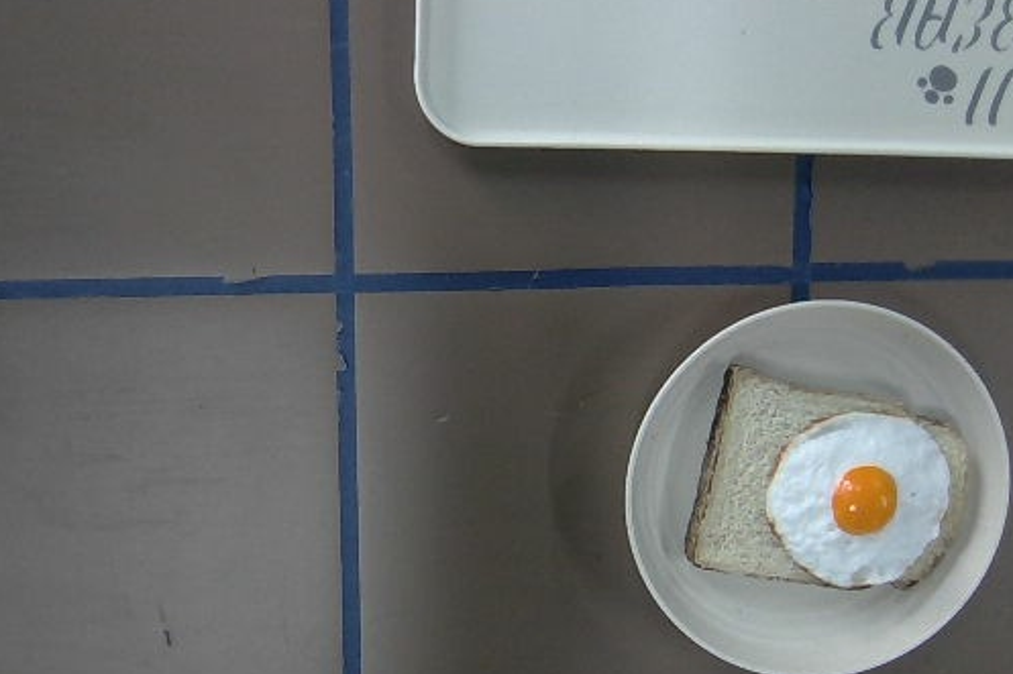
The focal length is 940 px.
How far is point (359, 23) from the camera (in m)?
0.485
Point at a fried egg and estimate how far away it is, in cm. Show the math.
Location: (859, 495)
Edges: (767, 499), (948, 499)
Apparent span = 948 - 767 = 181 px
Actual span ~ 9.5 cm
Distance = focal length * actual span / apparent span = 940 * 9.5 / 181 = 49.3 cm
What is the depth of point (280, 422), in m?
0.512
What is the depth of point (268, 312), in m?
0.505
